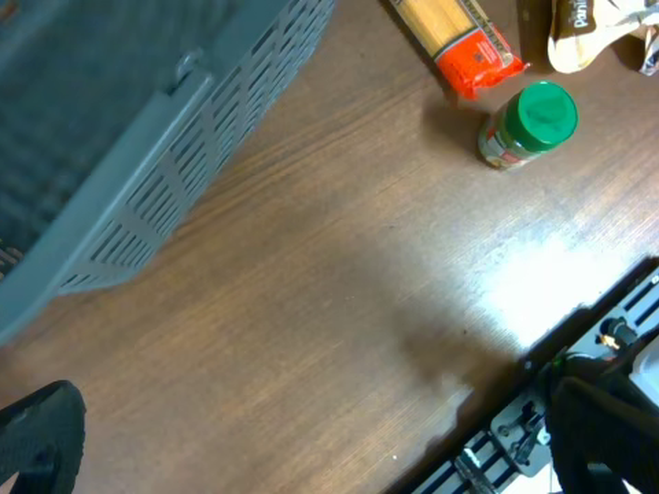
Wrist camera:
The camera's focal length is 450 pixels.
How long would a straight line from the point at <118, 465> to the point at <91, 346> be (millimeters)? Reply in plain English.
The straight-line distance between the point at <118, 465> and the point at <91, 346> is 110 mm.
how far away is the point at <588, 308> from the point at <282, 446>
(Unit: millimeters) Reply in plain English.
Taking depth into account, the point at <282, 446> and the point at <588, 308> are 368 mm apart.
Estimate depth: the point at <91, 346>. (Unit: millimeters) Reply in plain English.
The range from the camera to the point at <91, 346> is 411 mm.
